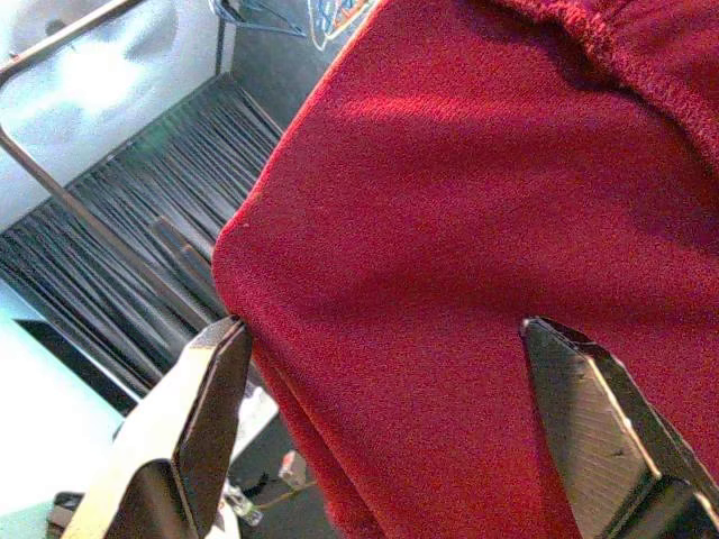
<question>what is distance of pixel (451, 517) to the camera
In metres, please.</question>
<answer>~0.099 m</answer>
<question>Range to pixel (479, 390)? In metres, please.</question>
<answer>~0.103 m</answer>
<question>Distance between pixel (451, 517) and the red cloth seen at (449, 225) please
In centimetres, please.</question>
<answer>~6.5 cm</answer>
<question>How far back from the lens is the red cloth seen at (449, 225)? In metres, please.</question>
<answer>~0.102 m</answer>
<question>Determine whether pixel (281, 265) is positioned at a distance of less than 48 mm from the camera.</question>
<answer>No</answer>
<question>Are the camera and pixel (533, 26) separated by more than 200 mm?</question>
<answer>No</answer>
